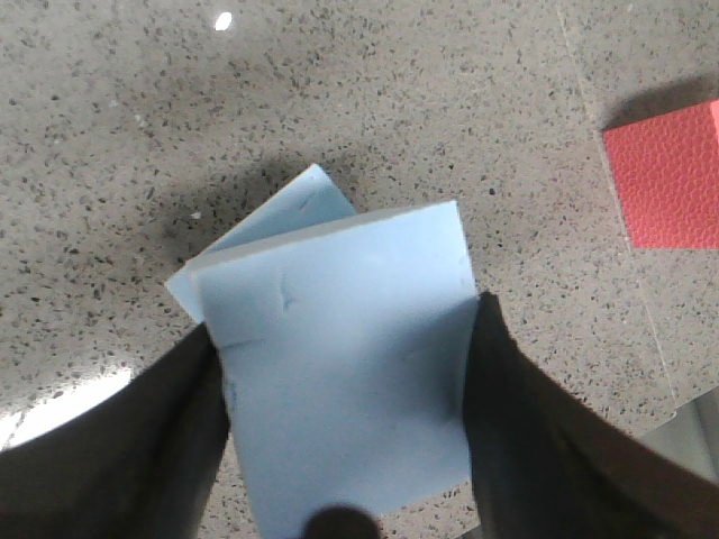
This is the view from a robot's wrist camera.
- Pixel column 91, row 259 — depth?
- 20.7 cm
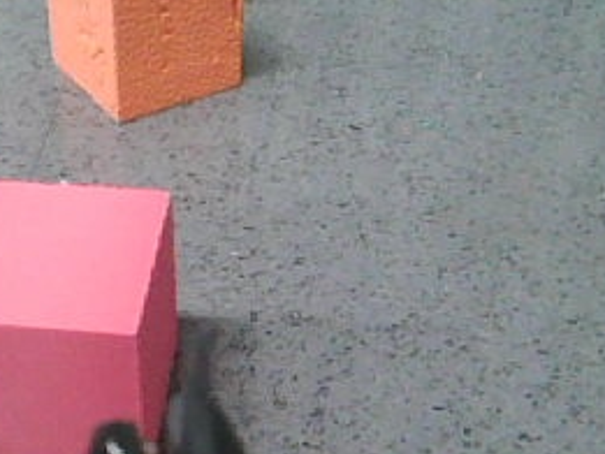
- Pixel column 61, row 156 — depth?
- 43.9 cm
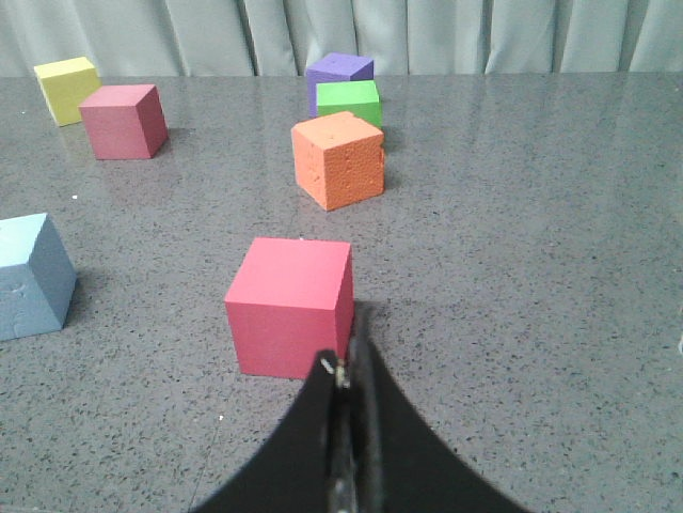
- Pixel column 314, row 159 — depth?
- 44.9 cm
